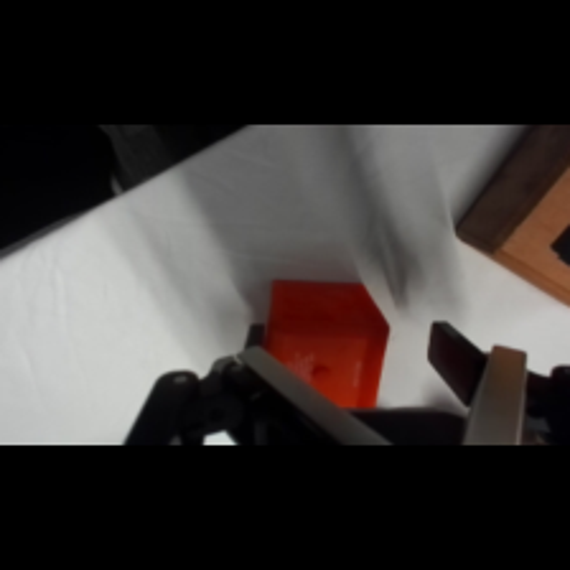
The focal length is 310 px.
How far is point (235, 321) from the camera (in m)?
0.193
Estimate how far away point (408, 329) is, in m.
0.193
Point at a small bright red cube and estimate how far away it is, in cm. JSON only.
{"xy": [329, 347], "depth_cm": 14.2}
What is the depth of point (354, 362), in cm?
14.4
